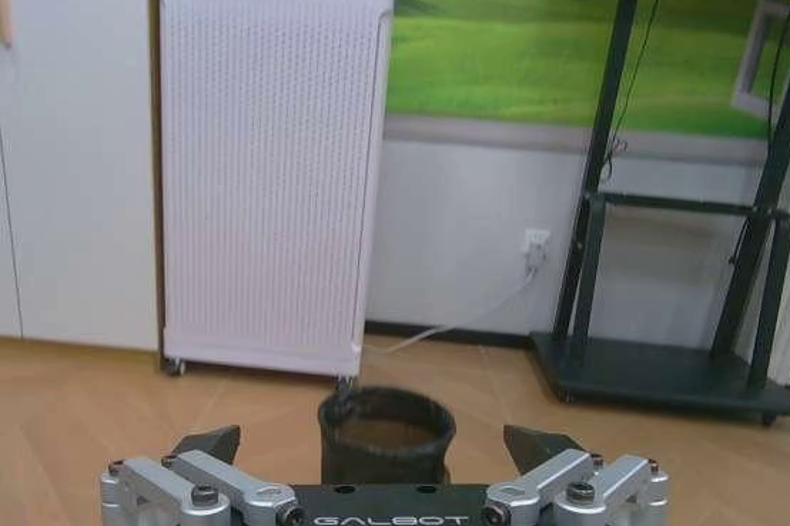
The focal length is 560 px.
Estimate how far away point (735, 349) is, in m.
1.91
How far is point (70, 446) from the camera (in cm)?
125.0
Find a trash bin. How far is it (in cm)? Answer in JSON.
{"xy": [385, 436], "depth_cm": 108.5}
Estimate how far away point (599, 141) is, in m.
1.70
